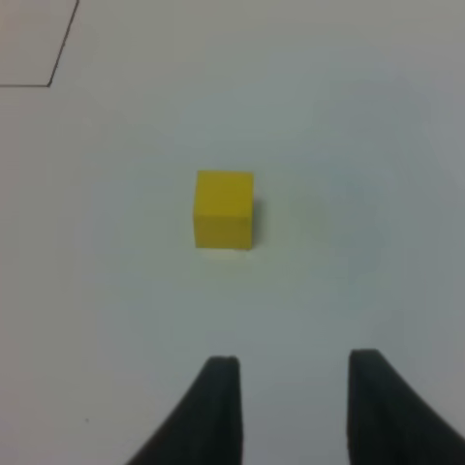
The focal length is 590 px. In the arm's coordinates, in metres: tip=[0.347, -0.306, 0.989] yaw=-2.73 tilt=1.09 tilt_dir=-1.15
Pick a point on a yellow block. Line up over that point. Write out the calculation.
Yellow block: at (223, 208)
Going straight down, the gripper lands: below the picture
Gap right in the picture: about -0.027 m
Gap up in the picture: about 0.211 m
Picture right, in the arm's axes = (cos(yaw), sin(yaw)) = (cos(-2.73), sin(-2.73)) = (-0.916, -0.400)
Picture up, in the arm's axes = (-sin(yaw), cos(yaw)) = (0.400, -0.916)
Move = gap right * picture right + gap up * picture up = -0.027 * (-0.916, -0.400) + 0.211 * (0.400, -0.916) = (0.109, -0.182) m
Goal = tip + move = (0.347, -0.306) + (0.109, -0.182) = (0.456, -0.488) m
Length of the move = sqrt(0.109^2 + (-0.182)^2) = 0.212 m
Lined up to begin with (within 0.02 m)? 0.212 >= 0.02, so no
